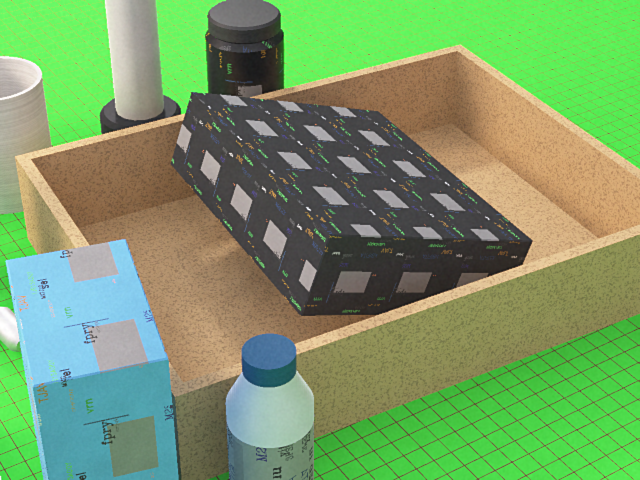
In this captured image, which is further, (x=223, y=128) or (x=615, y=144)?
(x=615, y=144)

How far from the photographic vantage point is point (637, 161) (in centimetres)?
105.7

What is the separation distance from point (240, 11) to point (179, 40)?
0.27m

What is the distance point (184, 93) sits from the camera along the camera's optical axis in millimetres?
1152

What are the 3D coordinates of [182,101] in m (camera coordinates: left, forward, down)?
(0.128, 1.139, -0.129)

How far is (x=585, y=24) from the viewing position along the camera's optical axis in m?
1.28

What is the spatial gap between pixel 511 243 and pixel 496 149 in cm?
22.2

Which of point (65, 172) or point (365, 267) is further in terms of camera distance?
point (65, 172)

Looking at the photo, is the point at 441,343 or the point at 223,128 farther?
the point at 223,128

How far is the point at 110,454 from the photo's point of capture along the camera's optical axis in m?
0.61

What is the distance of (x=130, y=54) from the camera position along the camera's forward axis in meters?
1.00

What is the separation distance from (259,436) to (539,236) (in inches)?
14.68

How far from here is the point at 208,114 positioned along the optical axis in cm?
88.3

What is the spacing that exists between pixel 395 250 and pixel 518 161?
0.27 meters

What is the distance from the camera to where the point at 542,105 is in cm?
98.3

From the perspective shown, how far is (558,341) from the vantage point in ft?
2.80

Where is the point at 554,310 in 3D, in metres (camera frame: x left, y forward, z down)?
(-0.159, 0.832, 0.048)

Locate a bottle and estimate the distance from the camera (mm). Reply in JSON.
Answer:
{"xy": [270, 414], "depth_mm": 663}
